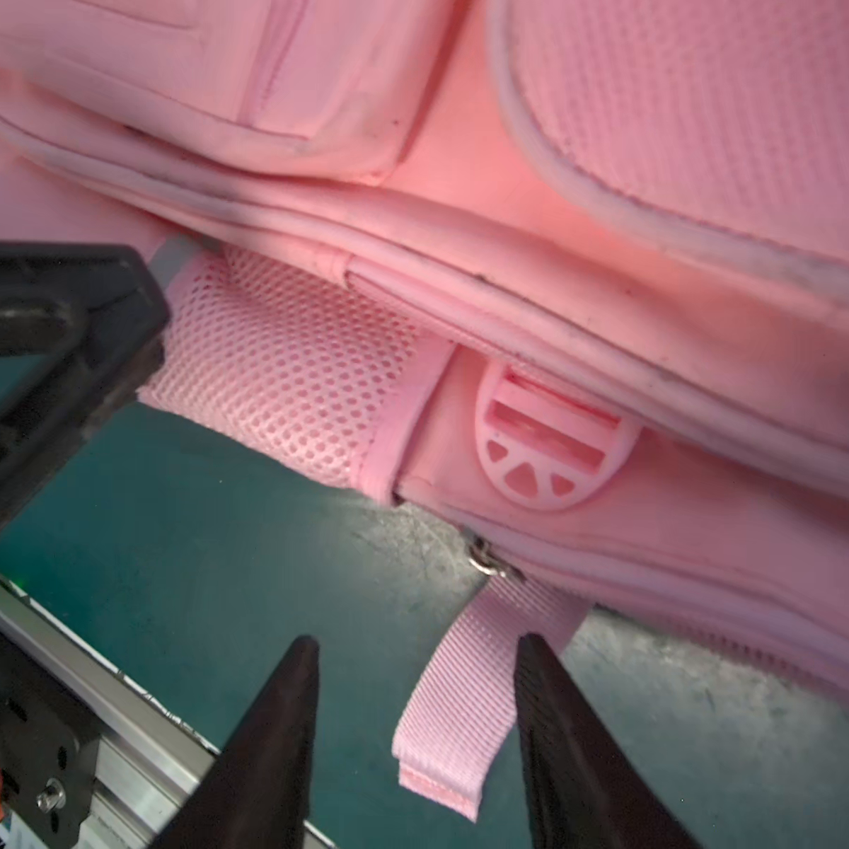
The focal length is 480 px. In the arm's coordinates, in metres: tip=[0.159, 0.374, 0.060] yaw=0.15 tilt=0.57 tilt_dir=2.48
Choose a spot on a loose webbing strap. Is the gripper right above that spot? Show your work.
Loose webbing strap: pixel (471, 705)
Spot straight below the gripper: (476, 612)
Error right in the image ≈ 0.001 m
Error up in the image ≈ -0.019 m
Image right, in the arm's axes = (cos(yaw), sin(yaw)) = (cos(0.15), sin(0.15)) = (0.989, 0.149)
Image up, in the arm's axes = (-sin(yaw), cos(yaw)) = (-0.149, 0.989)
Move = error right × image right + error up × image up = 0.001 × (0.989, 0.149) + (-0.019) × (-0.149, 0.989) = (0.004, -0.019) m
New position = tip + move = (0.159, 0.374) + (0.004, -0.019) = (0.163, 0.355) m
Distance to move = √(0.004² + (-0.019)²) = 0.019 m
Lined up (within 0.02 m)? 0.019 < 0.02, so yes
